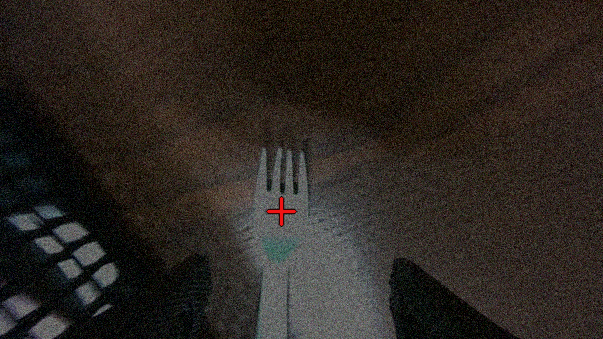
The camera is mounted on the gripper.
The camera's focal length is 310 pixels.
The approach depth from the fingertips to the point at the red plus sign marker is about 5.2 cm.
